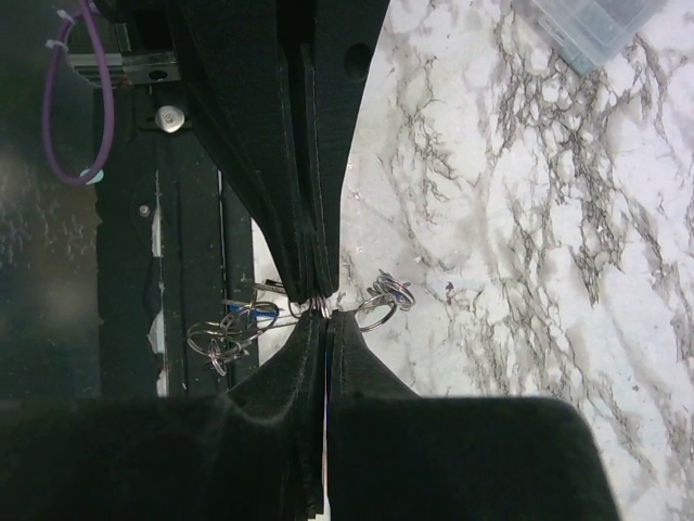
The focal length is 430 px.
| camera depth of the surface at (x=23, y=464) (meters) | 0.030 |
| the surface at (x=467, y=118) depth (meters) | 0.489 |
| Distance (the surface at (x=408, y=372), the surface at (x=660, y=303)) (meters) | 0.313 |
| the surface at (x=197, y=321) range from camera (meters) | 0.431 |
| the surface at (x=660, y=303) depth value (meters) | 0.492 |
